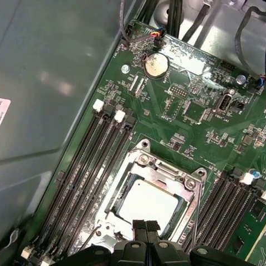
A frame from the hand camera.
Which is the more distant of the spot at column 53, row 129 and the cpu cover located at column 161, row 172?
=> Looks like the cpu cover located at column 161, row 172.
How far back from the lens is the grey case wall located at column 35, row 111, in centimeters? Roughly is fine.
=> Maybe 13 cm.
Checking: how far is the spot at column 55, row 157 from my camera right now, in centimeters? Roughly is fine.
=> About 19 cm from the camera.
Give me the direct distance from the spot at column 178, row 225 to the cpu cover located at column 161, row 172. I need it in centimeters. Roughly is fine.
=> Around 5 cm.
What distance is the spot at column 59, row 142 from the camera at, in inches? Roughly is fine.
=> Its depth is about 7 in.
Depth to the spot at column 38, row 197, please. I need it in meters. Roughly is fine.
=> The spot at column 38, row 197 sits about 0.20 m away.
